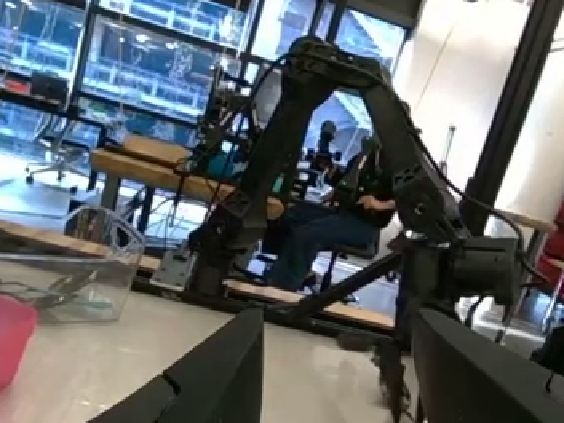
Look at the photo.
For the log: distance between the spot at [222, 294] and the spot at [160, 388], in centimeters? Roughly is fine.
roughly 74 centimeters

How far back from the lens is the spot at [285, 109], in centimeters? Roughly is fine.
roughly 70 centimeters

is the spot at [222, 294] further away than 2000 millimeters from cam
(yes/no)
no

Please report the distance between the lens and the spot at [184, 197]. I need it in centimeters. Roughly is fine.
roughly 203 centimeters

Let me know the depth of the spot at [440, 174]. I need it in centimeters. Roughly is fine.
roughly 63 centimeters

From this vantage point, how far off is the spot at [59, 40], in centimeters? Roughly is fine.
roughly 405 centimeters

